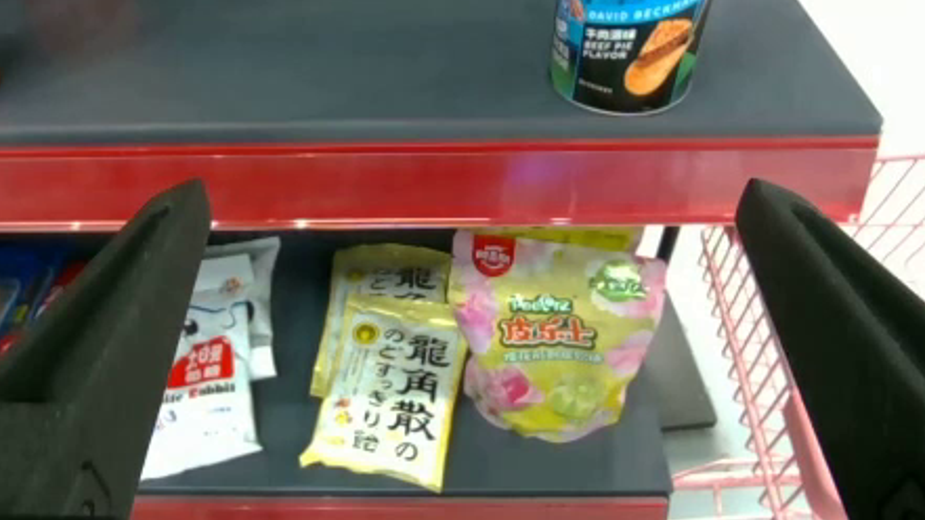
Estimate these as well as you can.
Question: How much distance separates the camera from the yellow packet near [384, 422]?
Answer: ~670 mm

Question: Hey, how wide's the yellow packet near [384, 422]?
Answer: ~122 mm

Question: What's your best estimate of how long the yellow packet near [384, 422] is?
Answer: ~186 mm

